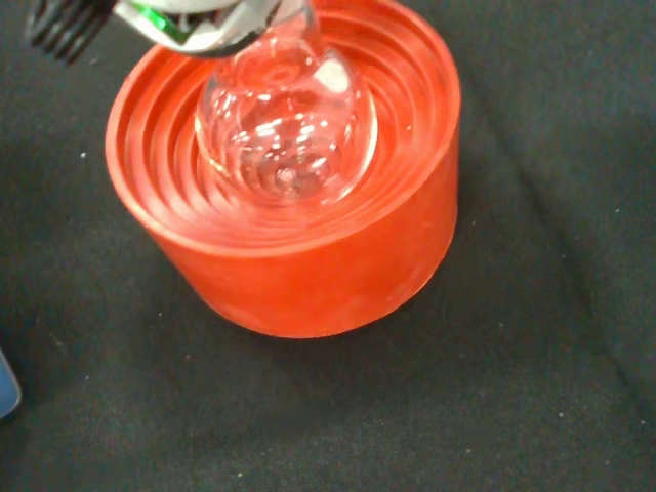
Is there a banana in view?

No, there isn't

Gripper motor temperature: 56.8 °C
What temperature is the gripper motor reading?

The gripper motor is reading 56.8 °C.

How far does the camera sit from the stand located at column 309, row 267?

0.150 m

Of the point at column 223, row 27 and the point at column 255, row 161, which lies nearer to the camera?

the point at column 223, row 27

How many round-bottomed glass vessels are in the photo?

Just one

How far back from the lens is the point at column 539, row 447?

0.164 m

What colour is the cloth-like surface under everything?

Black

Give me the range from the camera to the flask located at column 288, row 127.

0.164 m

